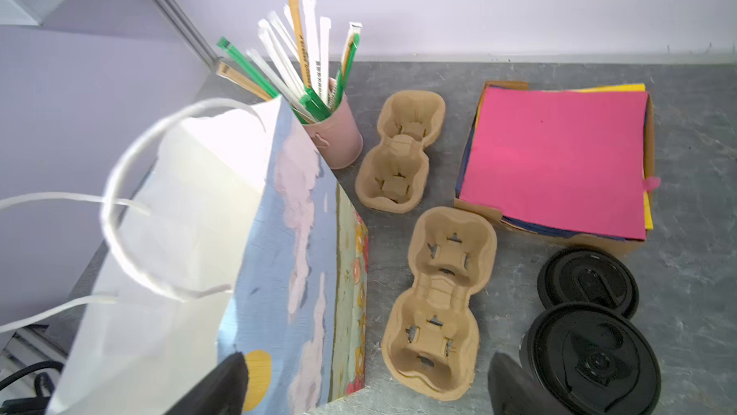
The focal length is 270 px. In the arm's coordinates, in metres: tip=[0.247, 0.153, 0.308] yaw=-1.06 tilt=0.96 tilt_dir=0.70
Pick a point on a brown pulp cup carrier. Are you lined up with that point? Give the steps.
Brown pulp cup carrier: pixel (431, 335)
Spot straight below the gripper: (423, 363)
Offset right in the picture ≈ 0.013 m
Offset up in the picture ≈ 0.031 m
Picture right, in the arm's axes = (cos(yaw), sin(yaw)) = (cos(-1.06), sin(-1.06)) = (0.489, -0.872)
Picture up, in the arm's axes = (-sin(yaw), cos(yaw)) = (0.872, 0.489)
Move = offset right × picture right + offset up × picture up = 0.013 × (0.489, -0.872) + 0.031 × (0.872, 0.489) = (0.033, 0.004) m
Goal = tip + move = (0.247, 0.153) + (0.033, 0.004) = (0.280, 0.157) m
Distance to move = √(0.033² + 0.004²) = 0.033 m
Lined up (within 0.02 m)? 0.033 ≥ 0.02, so no
